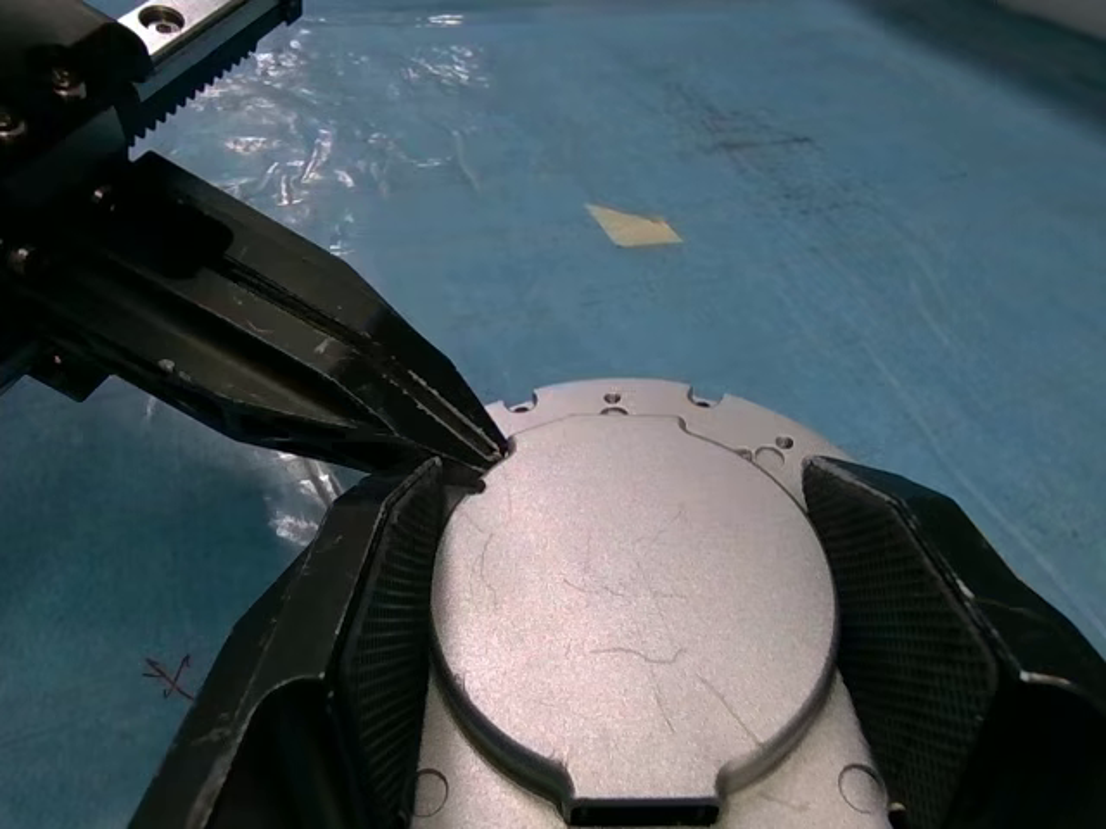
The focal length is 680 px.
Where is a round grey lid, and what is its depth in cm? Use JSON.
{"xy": [635, 613], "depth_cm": 8.4}
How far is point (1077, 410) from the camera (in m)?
0.194
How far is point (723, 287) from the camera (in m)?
0.222
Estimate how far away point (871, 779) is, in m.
0.074
